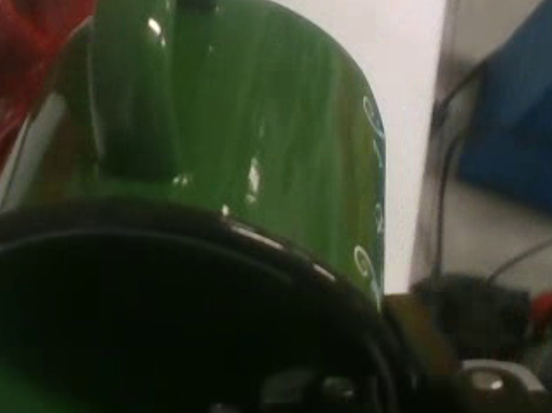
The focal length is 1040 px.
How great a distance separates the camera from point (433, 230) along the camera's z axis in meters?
1.105

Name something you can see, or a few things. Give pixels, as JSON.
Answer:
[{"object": "green mug", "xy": [217, 182]}]

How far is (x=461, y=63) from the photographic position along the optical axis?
1181mm

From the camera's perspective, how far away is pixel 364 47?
52.7 cm

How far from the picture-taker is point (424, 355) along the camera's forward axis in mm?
157

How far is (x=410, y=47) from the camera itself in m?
0.532

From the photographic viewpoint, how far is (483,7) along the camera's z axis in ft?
3.961

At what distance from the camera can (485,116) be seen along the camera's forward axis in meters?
1.094

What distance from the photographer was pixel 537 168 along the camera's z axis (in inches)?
41.44

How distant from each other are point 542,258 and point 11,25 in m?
0.866

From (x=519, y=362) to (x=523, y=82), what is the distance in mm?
314

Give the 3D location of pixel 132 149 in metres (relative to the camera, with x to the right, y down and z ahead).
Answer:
(-0.020, -0.008, 0.145)

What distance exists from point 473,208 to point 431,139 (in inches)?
3.45

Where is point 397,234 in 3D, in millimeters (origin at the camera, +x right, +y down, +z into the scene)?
(56, 13, 498)

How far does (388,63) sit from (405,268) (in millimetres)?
106

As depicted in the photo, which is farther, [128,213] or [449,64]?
[449,64]
